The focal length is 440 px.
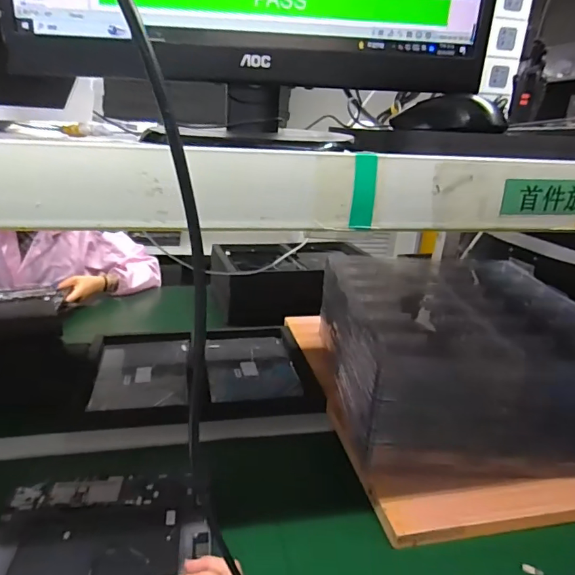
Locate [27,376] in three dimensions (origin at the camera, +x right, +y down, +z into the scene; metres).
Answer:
(-0.475, 0.162, 0.787)

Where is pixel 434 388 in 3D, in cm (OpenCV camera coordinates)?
(19.9, 13.7, 60.7)

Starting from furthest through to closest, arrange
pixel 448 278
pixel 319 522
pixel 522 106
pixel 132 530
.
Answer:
pixel 448 278, pixel 522 106, pixel 319 522, pixel 132 530

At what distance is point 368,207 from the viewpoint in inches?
11.87

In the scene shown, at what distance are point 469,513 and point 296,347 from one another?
45.2 cm

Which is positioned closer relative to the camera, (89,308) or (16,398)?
(16,398)

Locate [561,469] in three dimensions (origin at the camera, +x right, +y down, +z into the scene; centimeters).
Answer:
(38.3, 25.4, 63.2)

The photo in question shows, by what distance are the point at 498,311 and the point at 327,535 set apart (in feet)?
1.504

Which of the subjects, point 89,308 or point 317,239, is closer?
point 89,308

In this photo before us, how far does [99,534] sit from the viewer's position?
0.510 m

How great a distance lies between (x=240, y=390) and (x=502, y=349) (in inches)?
17.31

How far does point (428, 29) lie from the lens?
0.405 meters

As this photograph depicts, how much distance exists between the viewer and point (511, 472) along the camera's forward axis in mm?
637

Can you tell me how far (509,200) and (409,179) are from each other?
7.9 centimetres

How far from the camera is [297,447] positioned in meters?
0.667

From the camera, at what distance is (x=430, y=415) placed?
61.1cm

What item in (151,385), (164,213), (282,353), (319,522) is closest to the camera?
(164,213)

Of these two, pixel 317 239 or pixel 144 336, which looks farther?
pixel 317 239

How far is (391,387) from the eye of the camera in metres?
0.615

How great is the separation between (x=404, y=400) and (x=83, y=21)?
565 millimetres

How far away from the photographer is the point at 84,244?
4.115 feet

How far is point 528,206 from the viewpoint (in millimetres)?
326

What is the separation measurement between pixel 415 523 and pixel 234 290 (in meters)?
0.655
